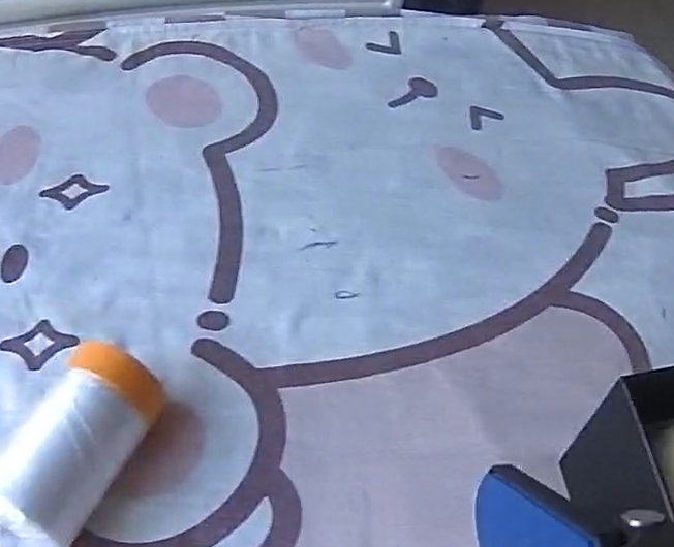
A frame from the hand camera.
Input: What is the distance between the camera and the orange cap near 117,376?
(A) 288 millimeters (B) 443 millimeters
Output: (A)
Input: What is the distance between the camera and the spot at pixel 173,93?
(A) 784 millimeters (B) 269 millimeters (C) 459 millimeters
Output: (C)
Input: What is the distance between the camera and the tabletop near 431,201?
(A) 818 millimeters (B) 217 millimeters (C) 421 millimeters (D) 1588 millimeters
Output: (C)
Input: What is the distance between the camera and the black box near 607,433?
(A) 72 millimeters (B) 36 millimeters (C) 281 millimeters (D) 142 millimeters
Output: (C)
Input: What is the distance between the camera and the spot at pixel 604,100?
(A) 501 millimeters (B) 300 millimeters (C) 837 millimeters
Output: (A)
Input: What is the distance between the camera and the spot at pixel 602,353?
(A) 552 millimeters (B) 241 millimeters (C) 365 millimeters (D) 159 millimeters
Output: (C)
